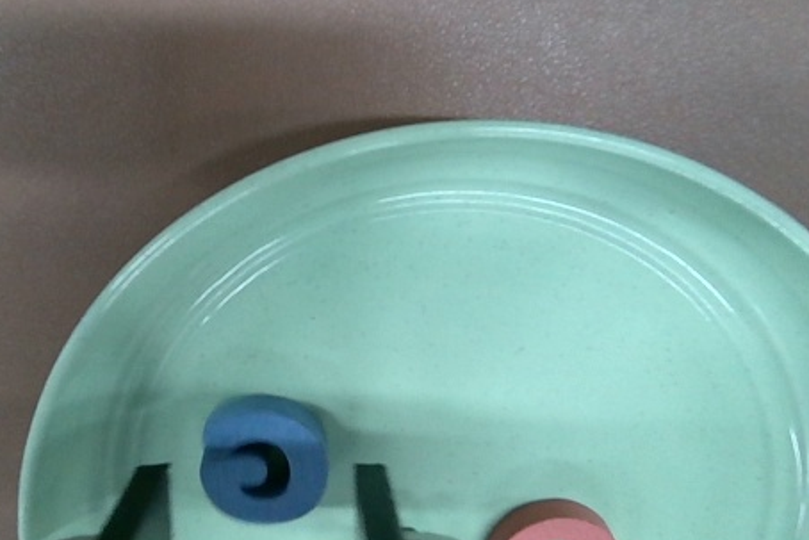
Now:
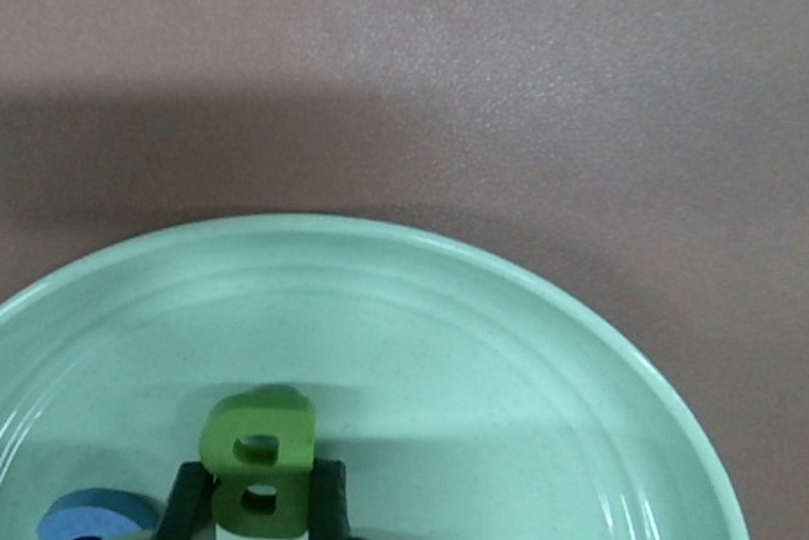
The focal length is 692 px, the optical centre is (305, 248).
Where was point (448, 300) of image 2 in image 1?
[646, 222]
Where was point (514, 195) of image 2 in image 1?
[716, 120]
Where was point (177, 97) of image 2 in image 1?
out of view
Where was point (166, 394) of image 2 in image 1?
[343, 302]
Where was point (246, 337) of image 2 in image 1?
[432, 249]
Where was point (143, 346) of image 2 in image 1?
[326, 252]
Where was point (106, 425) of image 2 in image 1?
[278, 329]
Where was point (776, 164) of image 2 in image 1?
out of view
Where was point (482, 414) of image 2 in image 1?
[657, 340]
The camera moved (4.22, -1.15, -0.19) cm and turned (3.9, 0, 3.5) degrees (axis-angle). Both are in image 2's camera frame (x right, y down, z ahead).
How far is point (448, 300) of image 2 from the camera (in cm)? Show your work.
Same point in image 1: (646, 222)
Lens distortion: small
With the camera's turn undone = (646, 222) rotated by (-3.9, 0, -3.5) degrees = (645, 248)
Disparity in x = 645 − 448 = 197 px
Pixels from centre = 645 − 305 = 340 px
Depth = (focal length × move right − pixels from centre × move ahead) / disparity = (692 × 4.22 − 340 × (-0.19)) / 197 = (2920.24 − (-64.6)) / 197 = 2984.84 / 197 = 15.2 cm
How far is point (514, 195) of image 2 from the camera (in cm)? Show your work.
Same point in image 1: (716, 120)
Lens distortion: small
With the camera's turn undone = (716, 120) rotated by (-3.9, 0, -3.5) degrees = (704, 144)
Disparity in x = 704 − 514 = 190 px
Pixels from centre = 704 − 305 = 399 px
Depth = (focal length × move right − pixels from centre × move ahead) / disparity = (692 × 4.22 − 399 × (-0.19)) / 190 = (2920.24 − (-75.81)) / 190 = 2996.05 / 190 = 15.8 cm
